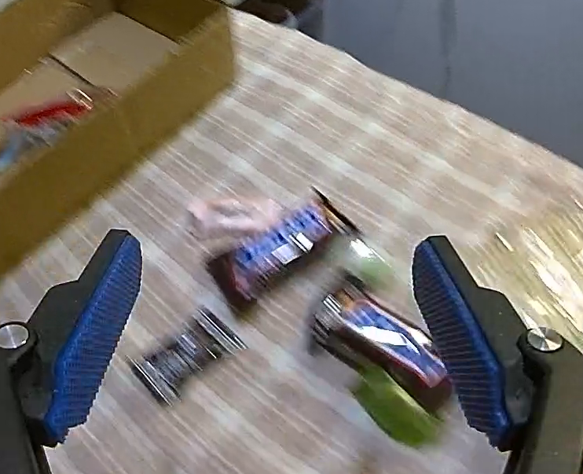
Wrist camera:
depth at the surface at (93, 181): 10.8 in
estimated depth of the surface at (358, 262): 9.9 in
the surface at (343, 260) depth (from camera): 10.0 in
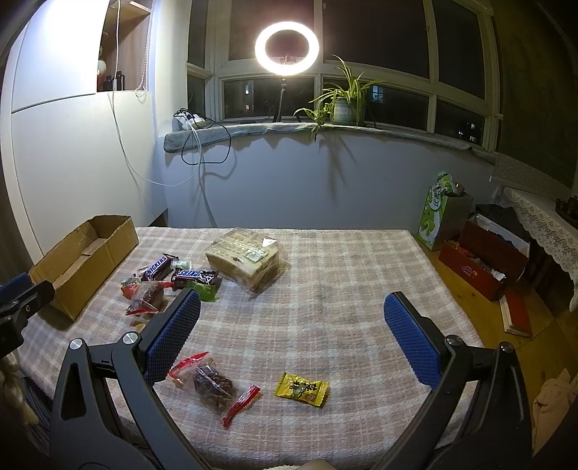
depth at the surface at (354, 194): 32.6 in
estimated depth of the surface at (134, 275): 12.5 in
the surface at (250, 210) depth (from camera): 34.4 in
